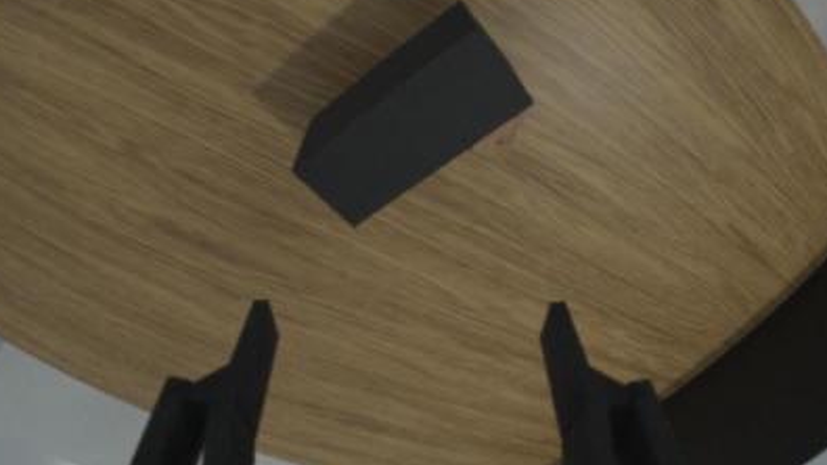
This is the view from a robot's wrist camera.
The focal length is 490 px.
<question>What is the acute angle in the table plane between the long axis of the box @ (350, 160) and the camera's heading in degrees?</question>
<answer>52</answer>
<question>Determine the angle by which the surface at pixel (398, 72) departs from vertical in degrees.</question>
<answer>1</answer>
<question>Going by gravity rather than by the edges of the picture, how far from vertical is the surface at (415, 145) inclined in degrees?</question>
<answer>90</answer>
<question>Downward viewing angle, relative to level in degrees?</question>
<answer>52</answer>
